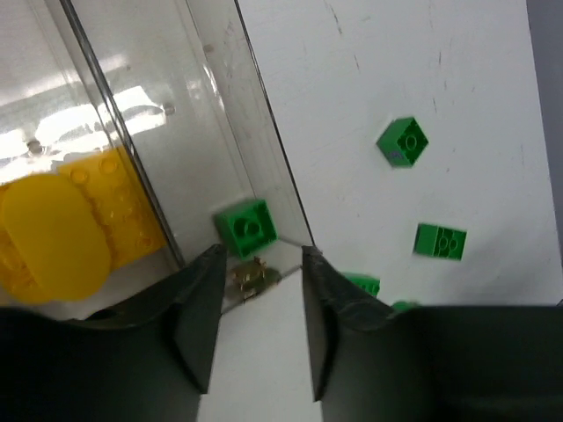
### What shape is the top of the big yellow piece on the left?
a rounded oval

### Depth reading at the green lego at (246,227)?
0.230 metres.

### Estimate the real-world distance between the spot at (241,88) and the spot at (247,81).
0.012 metres.

### Not the pixel distance, the real one: how far is the green lego at (246,227) from the spot at (119,186)?
0.082 metres.

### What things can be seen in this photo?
Several green toy bricks, some yellow pieces, a clear container with dividers, a white surface and a dark gripper.

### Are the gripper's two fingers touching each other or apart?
apart

